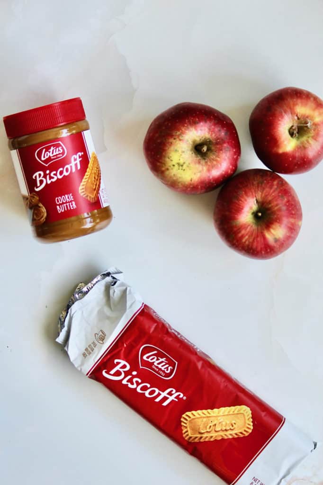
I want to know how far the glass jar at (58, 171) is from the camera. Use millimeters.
625 millimeters

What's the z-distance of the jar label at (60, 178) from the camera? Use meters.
0.626 meters

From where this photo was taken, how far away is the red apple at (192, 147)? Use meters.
0.632 meters

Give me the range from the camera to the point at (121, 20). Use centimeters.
68.6 centimeters

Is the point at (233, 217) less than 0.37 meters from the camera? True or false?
false

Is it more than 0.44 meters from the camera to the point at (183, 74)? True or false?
true

